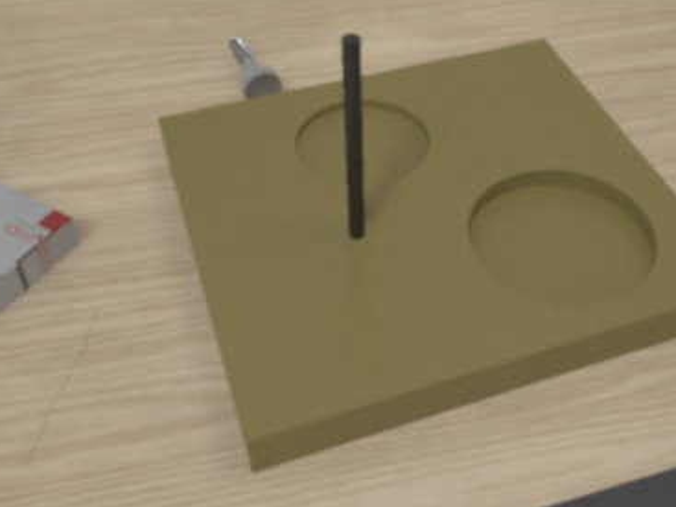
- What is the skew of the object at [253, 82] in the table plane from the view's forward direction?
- Around 20°
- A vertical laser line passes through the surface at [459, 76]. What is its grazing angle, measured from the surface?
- Around 90°
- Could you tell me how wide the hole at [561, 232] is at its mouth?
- Around 5cm
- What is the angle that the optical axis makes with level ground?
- Around 47°
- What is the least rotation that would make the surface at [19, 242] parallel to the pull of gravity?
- Around 89°
